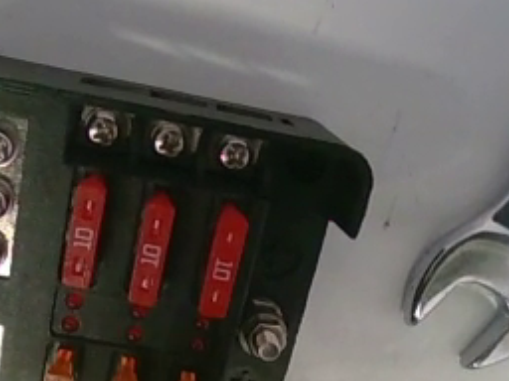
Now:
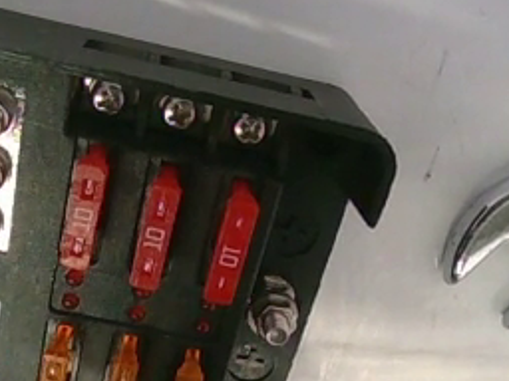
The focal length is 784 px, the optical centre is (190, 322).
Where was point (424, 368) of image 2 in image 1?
out of view
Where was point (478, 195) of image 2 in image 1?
[433, 242]
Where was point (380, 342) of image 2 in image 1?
out of view
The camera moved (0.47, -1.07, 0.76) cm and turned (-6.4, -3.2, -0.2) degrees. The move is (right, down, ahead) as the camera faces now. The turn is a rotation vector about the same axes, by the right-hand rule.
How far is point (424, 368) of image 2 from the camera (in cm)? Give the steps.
Match in image 1: out of view, so can't triangulate
Estimated depth ~ 18.1 cm
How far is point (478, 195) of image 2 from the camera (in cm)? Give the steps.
Match in image 1: (433, 242)
Lens distortion: small
Without the rotation = (433, 242) rotated by (6.4, 3.2, 0.2) degrees = (487, 151)
Parallax in y = 151 - 195 = -44 px
Pixels from centre = 151 - 322 = -171 px
Depth = (focal length * move down - pixels from centre * move ahead) / parallax = (784 * (-1.07) - (-171) * 0.76) / (-44) = (-838.88 - (-129.96)) / (-44) = -708.92 / (-44) = 16.1 cm
